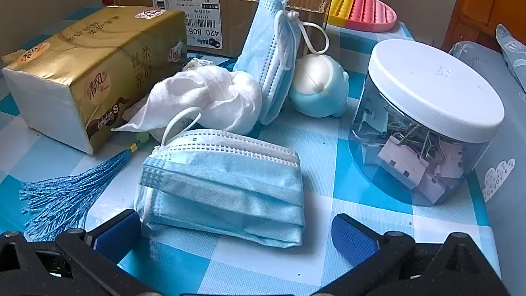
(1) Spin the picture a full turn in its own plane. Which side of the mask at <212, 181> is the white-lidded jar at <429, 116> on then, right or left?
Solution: right
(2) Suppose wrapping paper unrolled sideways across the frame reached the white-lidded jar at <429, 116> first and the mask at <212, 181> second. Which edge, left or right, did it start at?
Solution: right
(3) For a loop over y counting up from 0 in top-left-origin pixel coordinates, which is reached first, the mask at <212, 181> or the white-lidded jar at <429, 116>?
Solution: the white-lidded jar
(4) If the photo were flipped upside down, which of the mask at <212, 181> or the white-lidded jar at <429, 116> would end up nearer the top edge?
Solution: the mask
